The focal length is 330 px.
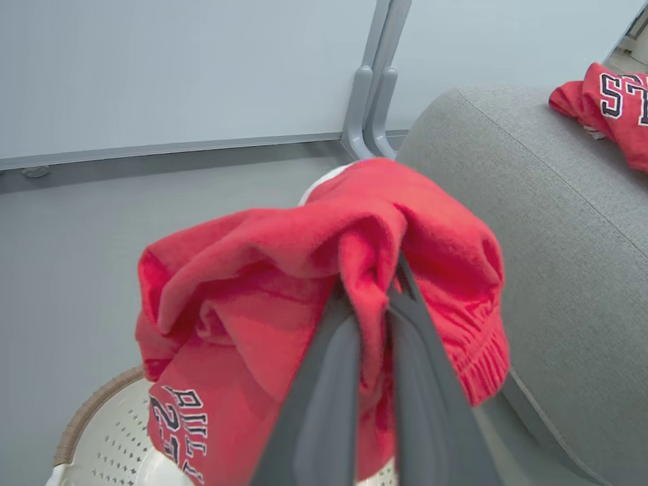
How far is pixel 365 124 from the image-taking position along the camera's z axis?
2.553ft

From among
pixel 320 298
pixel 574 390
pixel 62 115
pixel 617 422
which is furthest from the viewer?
pixel 62 115

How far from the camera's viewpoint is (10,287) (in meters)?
0.493

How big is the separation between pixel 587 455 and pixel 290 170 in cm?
70.1

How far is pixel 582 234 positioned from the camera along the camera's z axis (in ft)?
1.032

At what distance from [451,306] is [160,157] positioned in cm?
75.5

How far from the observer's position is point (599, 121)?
1.108 ft

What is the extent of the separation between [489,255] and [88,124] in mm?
646

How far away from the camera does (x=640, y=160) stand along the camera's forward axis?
1.002ft

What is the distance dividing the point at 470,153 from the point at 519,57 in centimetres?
66.6

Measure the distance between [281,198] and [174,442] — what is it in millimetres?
610

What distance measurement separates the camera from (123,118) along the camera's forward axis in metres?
0.566

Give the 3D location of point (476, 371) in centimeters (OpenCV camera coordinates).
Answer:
(4.6, 3.9, 9.6)

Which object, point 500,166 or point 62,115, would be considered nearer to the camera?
point 500,166

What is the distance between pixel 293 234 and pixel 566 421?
0.439m

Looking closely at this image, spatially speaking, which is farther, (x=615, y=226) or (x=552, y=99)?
(x=552, y=99)

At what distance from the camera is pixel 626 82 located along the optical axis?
1.082 ft

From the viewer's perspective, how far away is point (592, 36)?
891 millimetres

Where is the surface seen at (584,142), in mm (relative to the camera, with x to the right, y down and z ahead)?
(314, -122, 361)

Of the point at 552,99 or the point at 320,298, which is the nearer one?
the point at 320,298

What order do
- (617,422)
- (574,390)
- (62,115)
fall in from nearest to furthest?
(617,422) < (574,390) < (62,115)

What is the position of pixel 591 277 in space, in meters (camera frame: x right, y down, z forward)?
(0.270, 0.036, 0.305)

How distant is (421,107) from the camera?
82.4 cm
